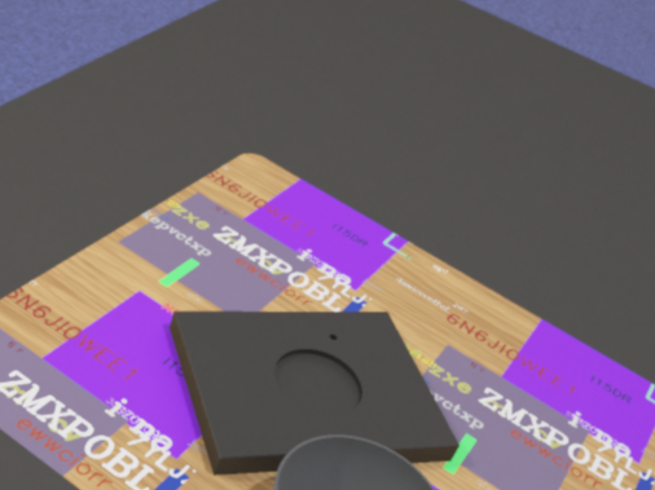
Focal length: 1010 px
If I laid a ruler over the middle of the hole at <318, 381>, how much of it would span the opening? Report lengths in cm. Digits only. 5
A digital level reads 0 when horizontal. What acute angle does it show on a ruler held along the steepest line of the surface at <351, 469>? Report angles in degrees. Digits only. 60
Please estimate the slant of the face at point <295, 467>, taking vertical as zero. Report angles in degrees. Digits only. 23
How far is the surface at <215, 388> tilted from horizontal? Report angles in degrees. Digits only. 0
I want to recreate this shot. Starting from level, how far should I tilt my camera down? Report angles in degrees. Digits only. 34
